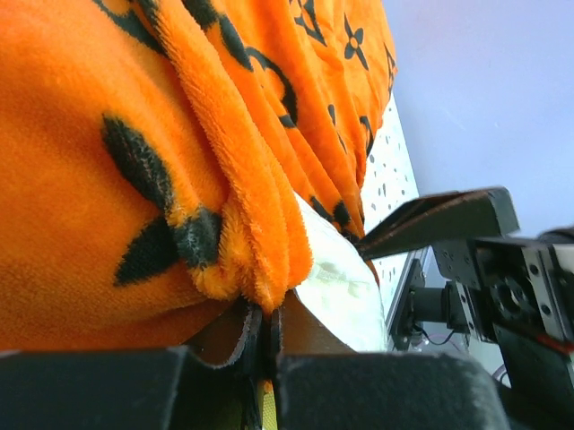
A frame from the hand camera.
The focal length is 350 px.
Does the surface at x=446, y=91 appear deeper in the image than the surface at x=218, y=217? Write 1 for yes and 0 for no. 1
From the viewpoint of this shot, is the surface at x=295, y=262 under 20 cm away? Write 1 for yes and 0 for no. 1
What distance is the surface at x=198, y=82 from the camera at, in cm? Just the number. 10.6
depth from camera for the surface at x=99, y=292
Answer in cm. Just the number. 9.3
I want to know how far the surface at x=144, y=279 is from the camera. Answer in cm. Just the number. 10.0
Depth reading at the surface at x=482, y=223, in cm? Just the number. 16.0
